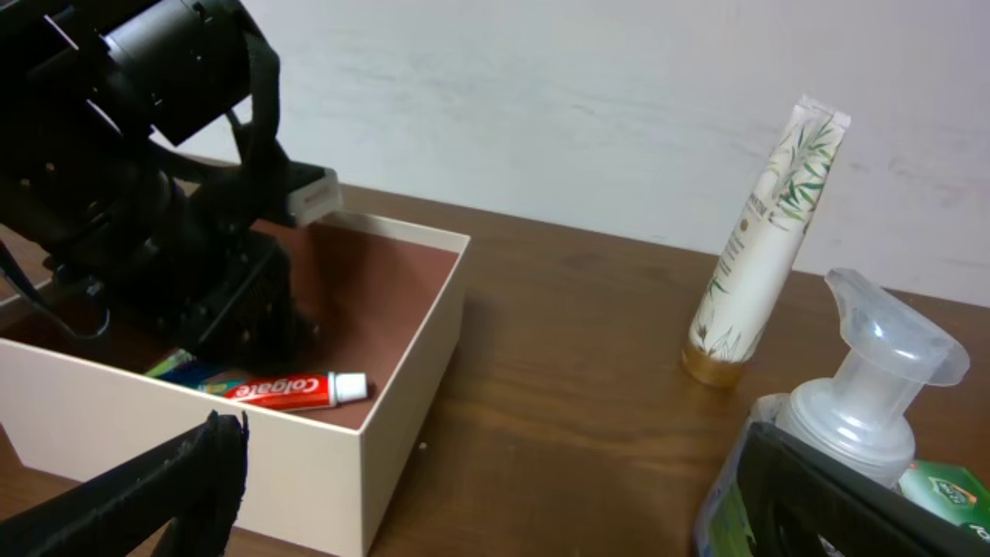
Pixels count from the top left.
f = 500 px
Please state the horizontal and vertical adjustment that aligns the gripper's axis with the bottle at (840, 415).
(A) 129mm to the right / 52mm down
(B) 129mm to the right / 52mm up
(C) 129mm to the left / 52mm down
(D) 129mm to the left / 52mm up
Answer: A
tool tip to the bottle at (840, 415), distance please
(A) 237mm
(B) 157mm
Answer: B
